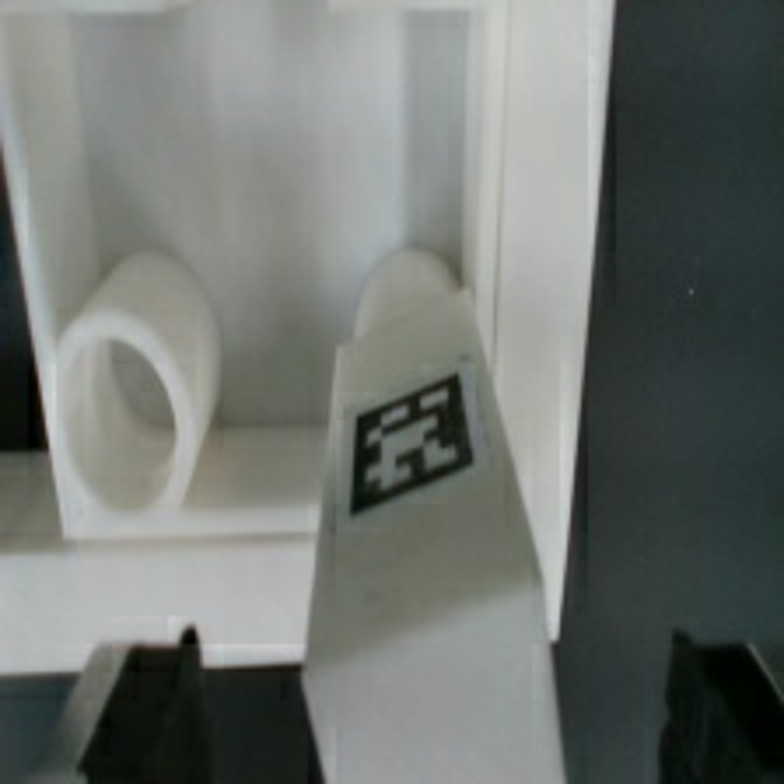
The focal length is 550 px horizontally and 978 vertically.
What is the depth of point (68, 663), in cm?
14.0
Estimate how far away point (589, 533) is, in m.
0.172
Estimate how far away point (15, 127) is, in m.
0.111
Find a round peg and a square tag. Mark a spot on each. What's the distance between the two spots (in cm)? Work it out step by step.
Round peg: pixel (124, 386), depth ≈ 14.6 cm
Square tag: pixel (421, 439), depth ≈ 9.3 cm
Gap across the image ≈ 7.6 cm
Depth gap = 14.6 - 9.3 = 5.3 cm
Distance = √(gap across the image² + depth gap²) = √(7.6² + 5.3²) = 9.3 cm
